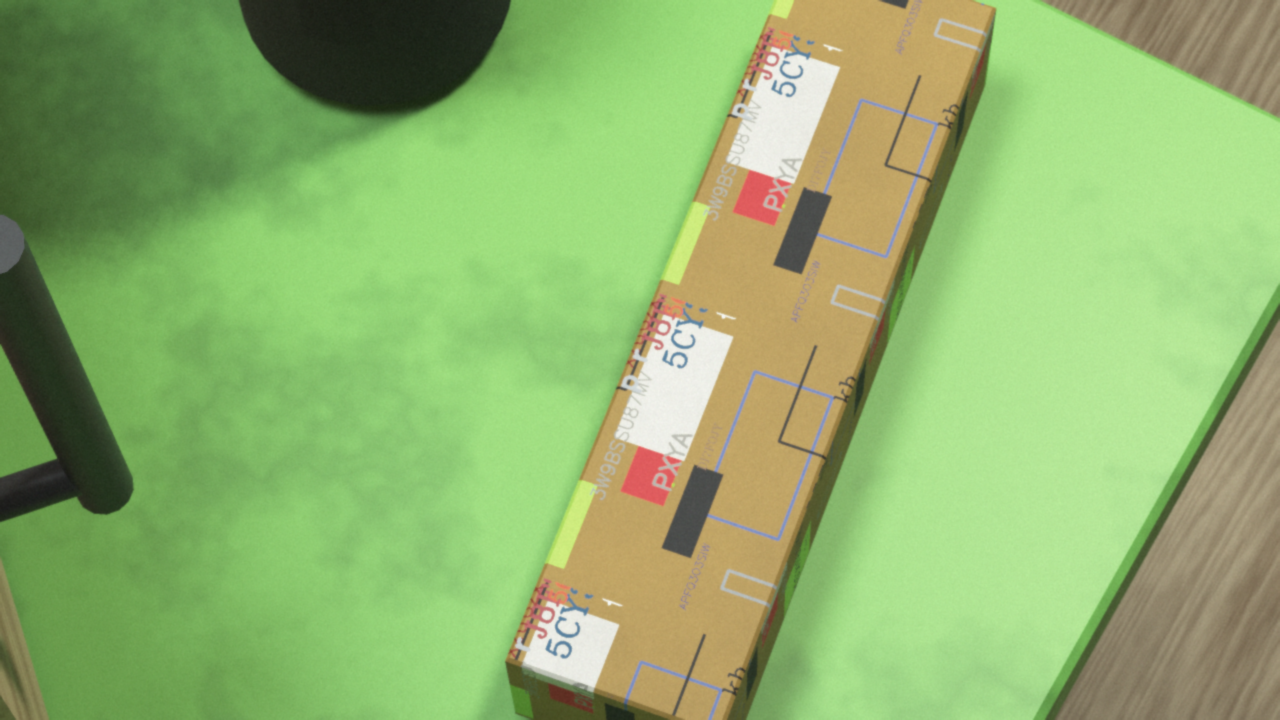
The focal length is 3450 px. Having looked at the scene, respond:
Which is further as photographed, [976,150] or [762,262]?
[976,150]

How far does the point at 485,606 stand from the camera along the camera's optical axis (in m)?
0.729

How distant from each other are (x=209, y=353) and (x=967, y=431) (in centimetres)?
16.6

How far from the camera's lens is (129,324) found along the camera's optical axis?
0.757m

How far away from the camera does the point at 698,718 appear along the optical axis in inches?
26.78

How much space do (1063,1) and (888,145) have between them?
36.62 inches

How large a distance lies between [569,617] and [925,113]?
5.28 inches

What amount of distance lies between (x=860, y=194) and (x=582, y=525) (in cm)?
9.3

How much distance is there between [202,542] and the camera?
2.417 ft

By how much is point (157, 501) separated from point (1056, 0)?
968 mm

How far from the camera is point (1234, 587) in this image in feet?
4.993

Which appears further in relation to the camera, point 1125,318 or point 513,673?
point 1125,318

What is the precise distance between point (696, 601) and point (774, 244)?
0.080 meters

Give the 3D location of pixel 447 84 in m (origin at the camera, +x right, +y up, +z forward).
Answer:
(-0.043, 0.062, 0.771)

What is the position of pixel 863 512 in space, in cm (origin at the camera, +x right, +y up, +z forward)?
(4.8, -3.2, 73.5)

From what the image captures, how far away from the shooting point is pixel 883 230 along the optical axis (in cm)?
72.0

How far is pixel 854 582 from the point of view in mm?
729

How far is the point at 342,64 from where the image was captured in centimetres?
75.3

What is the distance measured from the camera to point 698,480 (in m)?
0.700

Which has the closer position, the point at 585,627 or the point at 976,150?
the point at 585,627

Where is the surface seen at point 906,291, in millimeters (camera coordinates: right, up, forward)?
(58, 15, 752)
